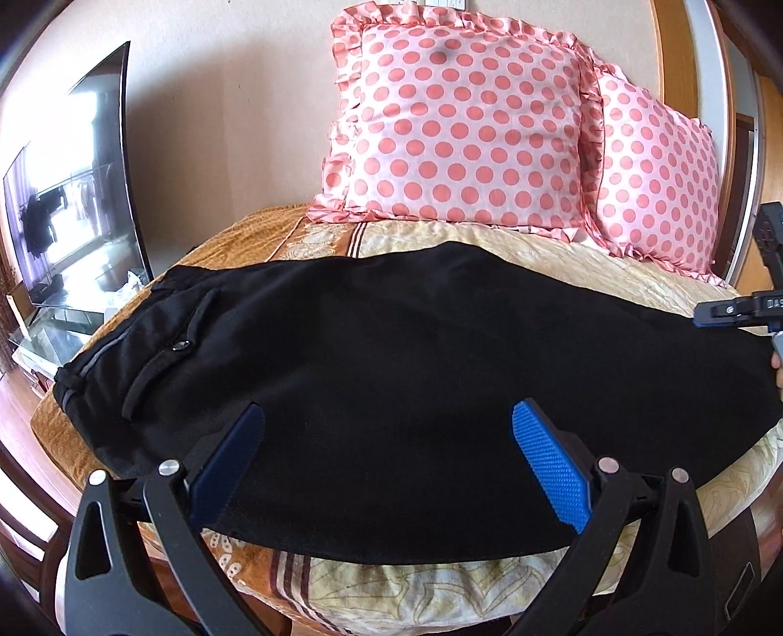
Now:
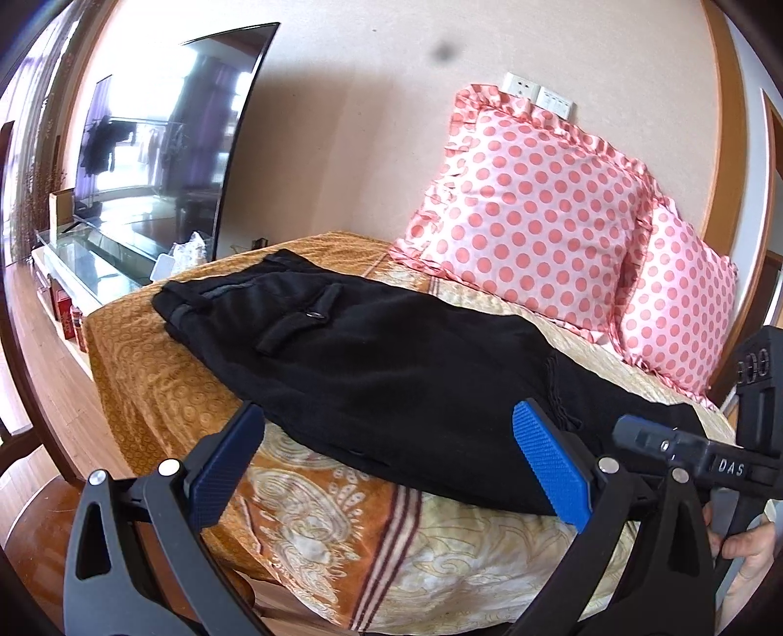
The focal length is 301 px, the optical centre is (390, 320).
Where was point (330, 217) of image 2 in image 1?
[248, 199]
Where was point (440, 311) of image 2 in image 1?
[342, 275]
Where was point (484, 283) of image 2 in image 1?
[421, 211]
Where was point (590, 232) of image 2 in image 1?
[529, 118]
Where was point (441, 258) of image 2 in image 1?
[364, 199]
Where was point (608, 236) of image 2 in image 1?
[551, 118]
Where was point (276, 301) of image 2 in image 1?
[146, 344]
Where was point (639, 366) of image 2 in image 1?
[631, 255]
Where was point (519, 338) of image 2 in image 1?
[460, 272]
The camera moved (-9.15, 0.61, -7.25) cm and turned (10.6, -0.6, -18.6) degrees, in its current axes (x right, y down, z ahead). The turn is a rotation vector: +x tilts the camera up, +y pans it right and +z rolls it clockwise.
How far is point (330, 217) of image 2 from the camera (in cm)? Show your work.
Same point in image 1: (248, 199)
Lens distortion: too large to triangulate
Depth ≈ 79.1 cm
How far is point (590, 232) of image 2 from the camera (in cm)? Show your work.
Same point in image 1: (529, 118)
Lens distortion: too large to triangulate
Depth ≈ 53.2 cm
